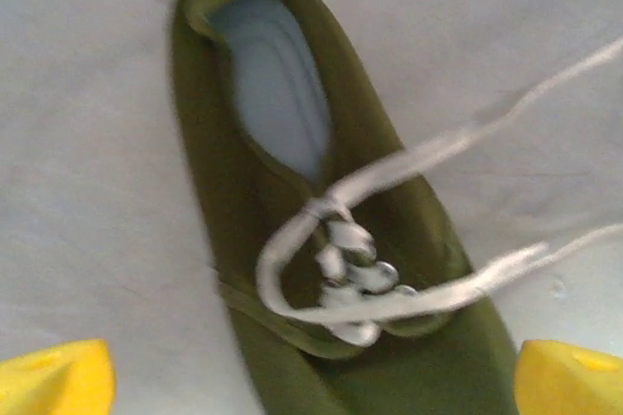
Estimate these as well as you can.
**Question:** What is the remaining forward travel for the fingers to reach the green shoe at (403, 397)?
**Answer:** 5.7 cm.

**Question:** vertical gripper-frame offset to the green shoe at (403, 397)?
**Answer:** 7.7 cm down relative to the gripper axis.

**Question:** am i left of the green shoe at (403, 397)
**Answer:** yes

